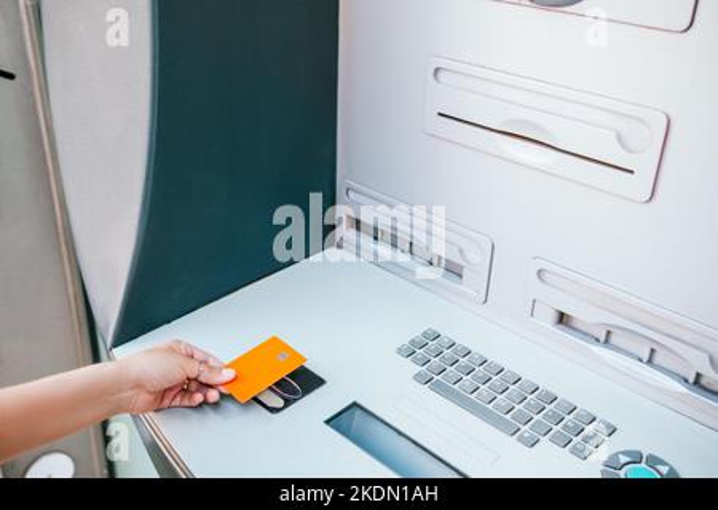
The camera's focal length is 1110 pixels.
Q: depth of the orange credit card
Tell me briefly.
A: Close to 118.7 cm.
Q: Can you estimate how far the spot at column 567, row 222 is from the orange credit card @ column 262, row 368? Tell me briefly.
A: ~35.9 cm
Q: The cash dispenser slot @ column 549, row 126 from the gray keypad button @ column 474, row 407, distance? Tell me briefly.
A: They're about 30.1 cm apart.
Q: From this vantage point, how far off is the spot at column 18, row 82? Tell me briefly.
A: That's 132.1 cm.
